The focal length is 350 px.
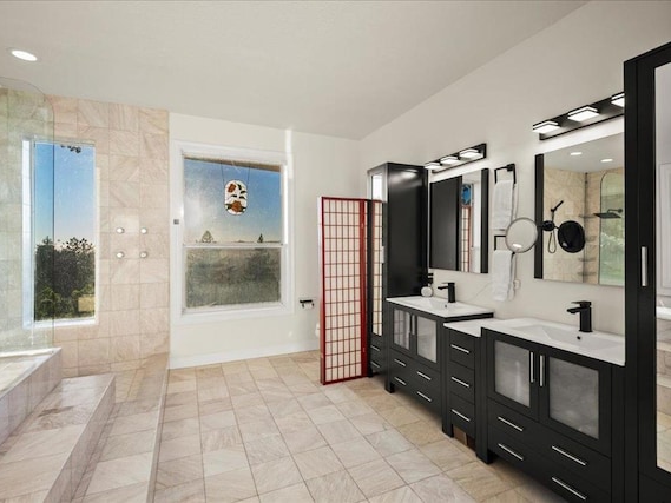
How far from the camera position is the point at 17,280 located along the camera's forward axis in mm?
2594

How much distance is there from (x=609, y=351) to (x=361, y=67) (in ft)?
8.83

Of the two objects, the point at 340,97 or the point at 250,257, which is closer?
the point at 340,97

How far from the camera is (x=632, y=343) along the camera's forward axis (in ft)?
5.11

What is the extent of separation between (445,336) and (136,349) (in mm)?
3299

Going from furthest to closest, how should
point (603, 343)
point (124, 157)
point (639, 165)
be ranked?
point (124, 157), point (603, 343), point (639, 165)

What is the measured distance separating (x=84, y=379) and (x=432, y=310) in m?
2.94

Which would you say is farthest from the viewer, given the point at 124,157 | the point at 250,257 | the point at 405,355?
the point at 250,257

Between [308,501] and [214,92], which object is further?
[214,92]

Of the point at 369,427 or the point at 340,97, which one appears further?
the point at 340,97

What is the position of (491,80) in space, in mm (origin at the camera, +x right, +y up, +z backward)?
(1282, 1407, -2865)

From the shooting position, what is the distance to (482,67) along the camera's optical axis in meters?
2.94

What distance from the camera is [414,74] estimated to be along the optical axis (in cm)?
311

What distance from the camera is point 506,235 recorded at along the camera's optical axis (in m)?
2.71

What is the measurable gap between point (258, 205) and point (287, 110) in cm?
124

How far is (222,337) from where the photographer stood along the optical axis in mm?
4279

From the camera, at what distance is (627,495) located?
158 centimetres

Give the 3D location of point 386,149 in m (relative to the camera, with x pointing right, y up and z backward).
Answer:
(0.64, 1.30, -4.40)

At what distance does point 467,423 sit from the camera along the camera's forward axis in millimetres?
2455

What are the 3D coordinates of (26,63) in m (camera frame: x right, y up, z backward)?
(-2.60, 1.59, -2.93)

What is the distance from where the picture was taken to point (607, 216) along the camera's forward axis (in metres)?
2.09

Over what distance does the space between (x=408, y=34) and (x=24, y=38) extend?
9.35ft

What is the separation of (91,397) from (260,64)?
9.55ft
